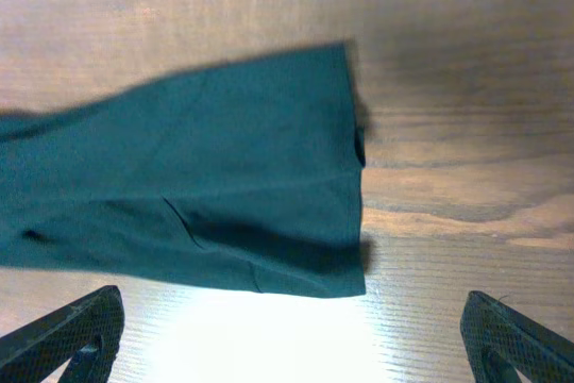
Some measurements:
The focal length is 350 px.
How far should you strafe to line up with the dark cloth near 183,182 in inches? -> Best guess: 3.3 inches left.
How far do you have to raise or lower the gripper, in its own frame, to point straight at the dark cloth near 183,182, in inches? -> Move the gripper 1.2 inches down.
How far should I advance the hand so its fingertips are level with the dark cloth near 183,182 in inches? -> I'd say 6.5 inches.
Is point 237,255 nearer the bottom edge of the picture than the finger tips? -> No.
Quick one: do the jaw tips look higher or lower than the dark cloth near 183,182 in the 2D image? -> In the 2D image, the jaw tips appear lower than the dark cloth near 183,182.
